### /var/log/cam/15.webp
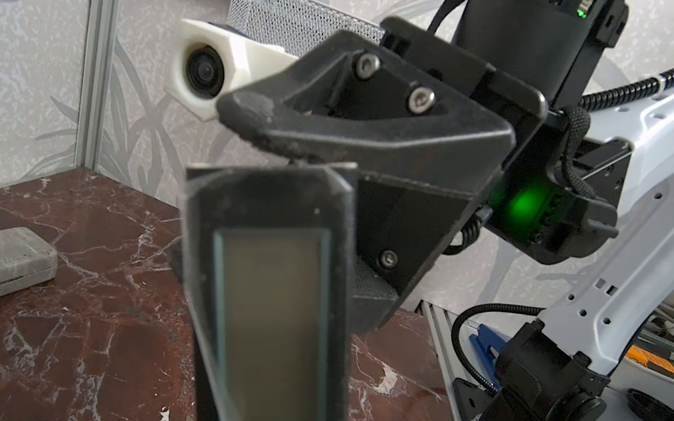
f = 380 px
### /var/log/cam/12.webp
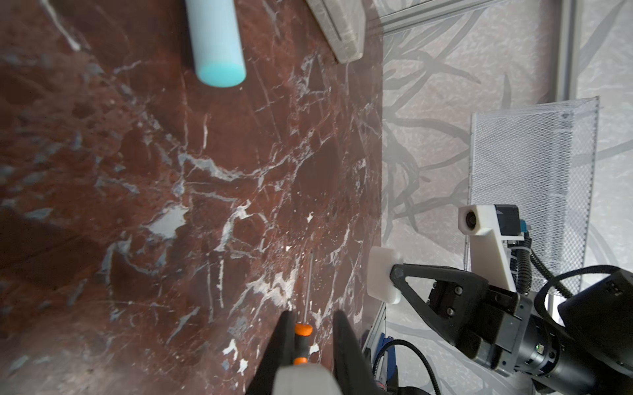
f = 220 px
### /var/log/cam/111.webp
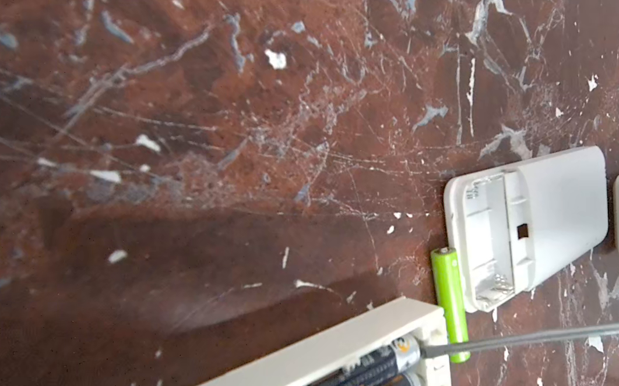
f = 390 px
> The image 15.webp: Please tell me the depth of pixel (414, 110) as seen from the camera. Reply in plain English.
119 mm or so.
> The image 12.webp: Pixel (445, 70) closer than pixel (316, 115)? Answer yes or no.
No
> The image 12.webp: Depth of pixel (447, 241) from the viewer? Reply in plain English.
Close to 604 mm.
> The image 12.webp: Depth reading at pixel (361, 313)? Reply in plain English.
That's 464 mm.
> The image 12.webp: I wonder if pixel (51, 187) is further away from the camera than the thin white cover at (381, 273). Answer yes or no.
No
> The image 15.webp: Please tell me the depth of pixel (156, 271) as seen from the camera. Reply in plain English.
490 mm, roughly.
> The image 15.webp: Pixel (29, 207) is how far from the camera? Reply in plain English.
The camera is 491 mm from pixel (29, 207).
